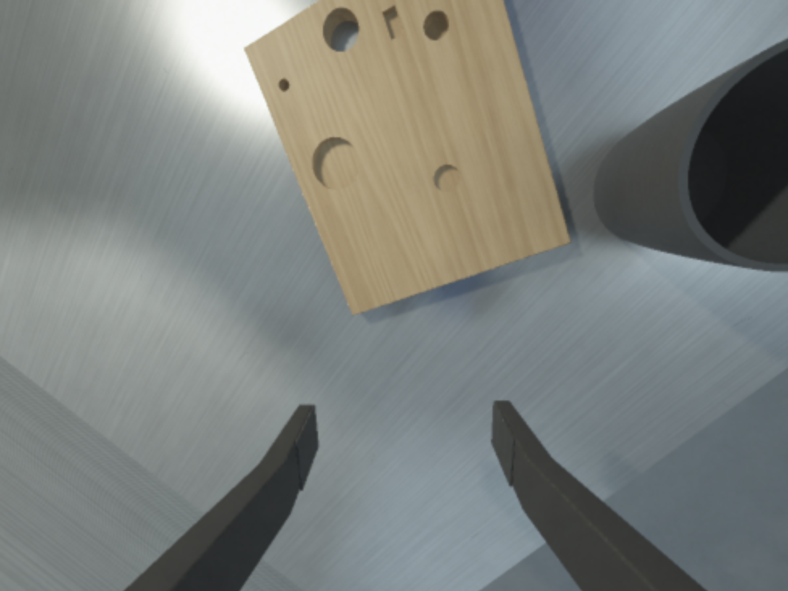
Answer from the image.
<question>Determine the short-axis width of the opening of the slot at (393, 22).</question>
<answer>6 millimetres</answer>
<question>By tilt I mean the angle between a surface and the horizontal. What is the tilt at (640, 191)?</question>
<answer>89°</answer>
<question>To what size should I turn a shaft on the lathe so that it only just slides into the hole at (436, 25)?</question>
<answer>11 millimetres</answer>
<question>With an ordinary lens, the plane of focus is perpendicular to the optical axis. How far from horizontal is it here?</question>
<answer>17°</answer>
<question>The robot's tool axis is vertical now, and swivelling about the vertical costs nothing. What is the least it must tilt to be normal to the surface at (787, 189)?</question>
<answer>87°</answer>
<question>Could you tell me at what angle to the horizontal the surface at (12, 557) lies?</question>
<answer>90°</answer>
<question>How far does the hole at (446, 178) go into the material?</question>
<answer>3 millimetres</answer>
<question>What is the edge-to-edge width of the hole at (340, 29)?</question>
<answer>18 millimetres</answer>
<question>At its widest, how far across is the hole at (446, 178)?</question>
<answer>13 millimetres</answer>
